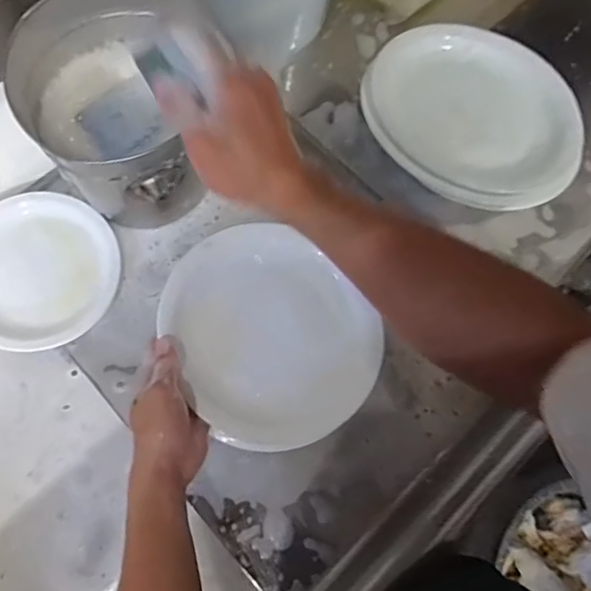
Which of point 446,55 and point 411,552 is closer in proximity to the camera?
point 411,552

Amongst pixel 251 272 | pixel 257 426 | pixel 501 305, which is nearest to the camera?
pixel 501 305

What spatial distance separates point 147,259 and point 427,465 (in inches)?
14.88

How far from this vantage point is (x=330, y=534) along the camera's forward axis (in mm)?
560

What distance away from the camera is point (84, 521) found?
0.719 meters

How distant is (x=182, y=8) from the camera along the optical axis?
523 millimetres

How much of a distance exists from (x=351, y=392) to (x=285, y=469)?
0.111 meters

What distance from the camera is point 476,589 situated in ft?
1.781

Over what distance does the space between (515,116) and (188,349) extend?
427mm

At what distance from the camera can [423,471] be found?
0.587 metres

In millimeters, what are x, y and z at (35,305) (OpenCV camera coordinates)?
(-287, 11, 561)

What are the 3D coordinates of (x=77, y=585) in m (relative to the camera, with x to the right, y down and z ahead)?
(-0.289, 0.382, 0.688)

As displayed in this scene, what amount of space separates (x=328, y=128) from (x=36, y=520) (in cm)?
64.7

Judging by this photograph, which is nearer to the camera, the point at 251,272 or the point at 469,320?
the point at 469,320

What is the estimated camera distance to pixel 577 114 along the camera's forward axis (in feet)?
2.083

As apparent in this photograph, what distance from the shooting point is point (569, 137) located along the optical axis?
24.46 inches

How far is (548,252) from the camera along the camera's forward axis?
643 millimetres

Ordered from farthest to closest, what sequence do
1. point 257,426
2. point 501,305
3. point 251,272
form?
point 251,272, point 257,426, point 501,305

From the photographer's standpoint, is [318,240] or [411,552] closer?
[318,240]

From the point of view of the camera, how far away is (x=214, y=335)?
0.550 metres

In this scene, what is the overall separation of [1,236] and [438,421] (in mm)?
517

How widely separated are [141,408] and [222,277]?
17.2 cm

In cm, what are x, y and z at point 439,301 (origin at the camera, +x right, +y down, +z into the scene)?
(9.3, 0.4, 37.6)
